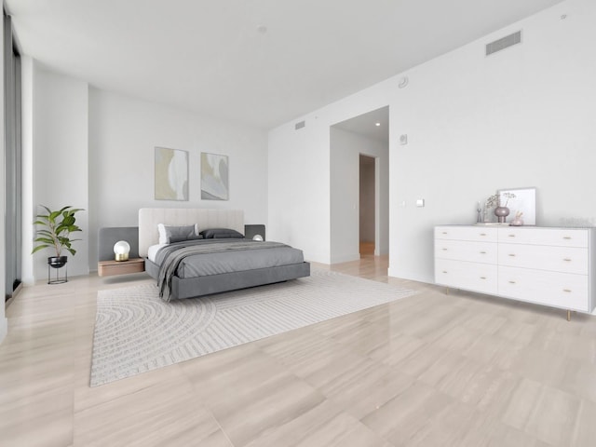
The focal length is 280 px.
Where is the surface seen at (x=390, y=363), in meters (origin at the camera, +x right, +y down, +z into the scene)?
(0.58, 0.88, 1.77)

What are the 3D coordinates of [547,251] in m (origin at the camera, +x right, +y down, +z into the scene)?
(2.30, 0.26, 2.60)

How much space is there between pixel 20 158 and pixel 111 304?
271 cm

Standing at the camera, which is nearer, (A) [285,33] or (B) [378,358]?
(B) [378,358]

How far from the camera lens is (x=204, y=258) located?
309 cm

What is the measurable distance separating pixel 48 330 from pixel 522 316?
419 centimetres

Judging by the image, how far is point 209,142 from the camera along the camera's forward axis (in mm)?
6047

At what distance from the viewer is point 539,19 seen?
9.85 feet

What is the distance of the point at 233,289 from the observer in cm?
320

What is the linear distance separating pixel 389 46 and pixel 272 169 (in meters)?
3.90

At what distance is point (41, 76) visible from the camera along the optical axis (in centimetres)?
422

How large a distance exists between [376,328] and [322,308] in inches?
25.7

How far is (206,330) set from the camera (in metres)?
2.31

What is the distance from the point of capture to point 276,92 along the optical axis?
195 inches

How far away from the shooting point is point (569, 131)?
2.84 metres

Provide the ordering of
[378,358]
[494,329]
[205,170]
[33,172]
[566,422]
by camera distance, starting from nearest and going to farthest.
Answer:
[566,422]
[378,358]
[494,329]
[33,172]
[205,170]

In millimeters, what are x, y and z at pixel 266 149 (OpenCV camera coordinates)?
(-784, -1860, 7066)

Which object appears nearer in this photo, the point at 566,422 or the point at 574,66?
the point at 566,422

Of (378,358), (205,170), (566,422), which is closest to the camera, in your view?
(566,422)

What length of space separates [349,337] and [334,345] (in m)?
0.19

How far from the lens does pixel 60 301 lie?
3.13 meters

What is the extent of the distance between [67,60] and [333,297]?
4851 mm
